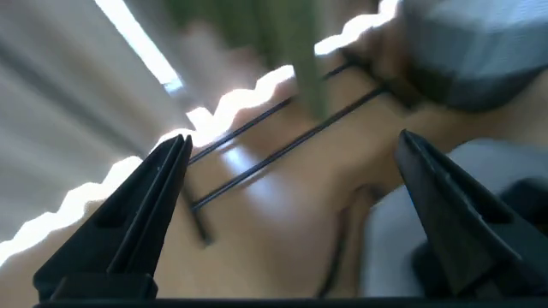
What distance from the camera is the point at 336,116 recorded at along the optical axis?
912mm

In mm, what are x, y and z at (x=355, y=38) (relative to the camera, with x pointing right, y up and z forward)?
(304, 419, 1029)

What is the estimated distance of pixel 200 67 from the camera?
837 mm

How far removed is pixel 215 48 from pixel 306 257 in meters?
0.65

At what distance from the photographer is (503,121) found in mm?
792

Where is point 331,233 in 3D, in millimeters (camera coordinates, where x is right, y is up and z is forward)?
(161, -220, 766)

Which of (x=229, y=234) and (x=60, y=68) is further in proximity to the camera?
(x=229, y=234)

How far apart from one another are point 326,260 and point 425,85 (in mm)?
583

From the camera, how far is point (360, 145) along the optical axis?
0.86 metres

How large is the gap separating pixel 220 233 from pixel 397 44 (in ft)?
2.79

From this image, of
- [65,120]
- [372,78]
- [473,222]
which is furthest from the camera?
[372,78]

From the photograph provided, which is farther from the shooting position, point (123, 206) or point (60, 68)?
point (60, 68)

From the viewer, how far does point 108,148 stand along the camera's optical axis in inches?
35.49

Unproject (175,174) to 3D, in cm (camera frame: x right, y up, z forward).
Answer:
(-4.8, -1.1, 13.8)

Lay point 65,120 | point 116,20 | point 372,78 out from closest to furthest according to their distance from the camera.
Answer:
point 116,20, point 65,120, point 372,78

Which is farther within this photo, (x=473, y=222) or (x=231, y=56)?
(x=231, y=56)

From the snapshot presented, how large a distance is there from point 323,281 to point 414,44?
0.67 metres

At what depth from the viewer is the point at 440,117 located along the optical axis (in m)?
0.84

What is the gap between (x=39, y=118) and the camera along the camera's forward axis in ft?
2.35

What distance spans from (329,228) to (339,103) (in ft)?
1.35

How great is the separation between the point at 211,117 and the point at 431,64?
0.69 m

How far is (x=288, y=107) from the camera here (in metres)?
0.97

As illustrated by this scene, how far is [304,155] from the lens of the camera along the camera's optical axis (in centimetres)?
88.4
